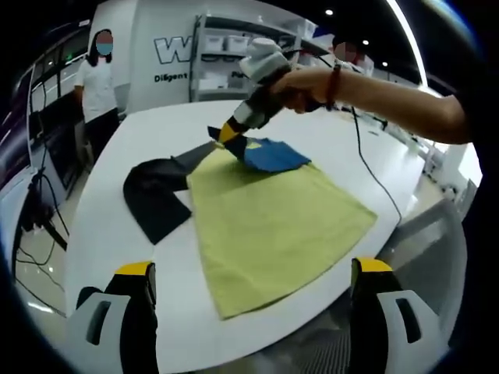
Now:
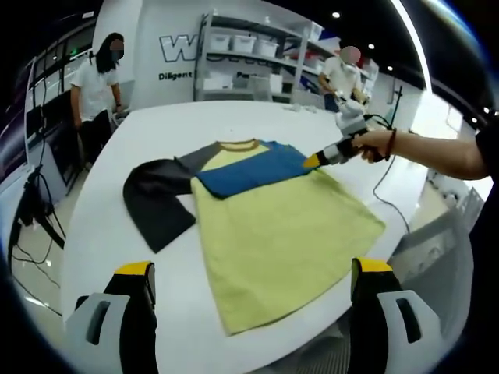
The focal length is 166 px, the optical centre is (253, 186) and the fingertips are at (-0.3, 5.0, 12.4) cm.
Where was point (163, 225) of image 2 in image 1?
[161, 219]
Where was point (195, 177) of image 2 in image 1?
[190, 174]
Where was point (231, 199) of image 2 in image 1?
[226, 192]
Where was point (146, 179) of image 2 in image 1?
[145, 178]
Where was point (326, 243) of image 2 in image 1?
[316, 232]
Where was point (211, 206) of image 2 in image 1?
[206, 199]
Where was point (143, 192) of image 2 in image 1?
[142, 189]
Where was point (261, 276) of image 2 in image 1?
[254, 263]
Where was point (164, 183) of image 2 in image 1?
[161, 181]
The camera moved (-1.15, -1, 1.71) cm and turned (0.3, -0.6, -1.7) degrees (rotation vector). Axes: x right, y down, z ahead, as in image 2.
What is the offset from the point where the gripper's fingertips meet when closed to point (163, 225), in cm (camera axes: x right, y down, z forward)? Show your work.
Same point in image 1: (161, 219)
Lens distortion: too large to triangulate
Depth: about 22.8 cm
Right of the camera: about -14.0 cm
Down from the camera: about 6.0 cm
Offset = (right, down, depth) - fingertips = (-14.0, 6.0, 22.8) - (-0.3, 5.0, 12.4) = (-13.7, 1.0, 10.4) cm
Between the fingers? no
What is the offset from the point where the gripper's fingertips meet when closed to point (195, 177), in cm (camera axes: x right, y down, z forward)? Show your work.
Same point in image 1: (190, 174)
Lens distortion: small
Corrected for the turn = (190, 174) rotated by (-0.3, 0.6, 1.7) degrees = (192, 173)
Parallax in y = 173 - 177 = -4 px, too small to triangulate
Depth: about 32.4 cm
Right of the camera: about -11.8 cm
Down from the camera: about -1.9 cm
Offset = (right, down, depth) - fingertips = (-11.8, -1.9, 32.4) - (-0.3, 5.0, 12.4) = (-11.5, -6.9, 20.0) cm
Between the fingers? no
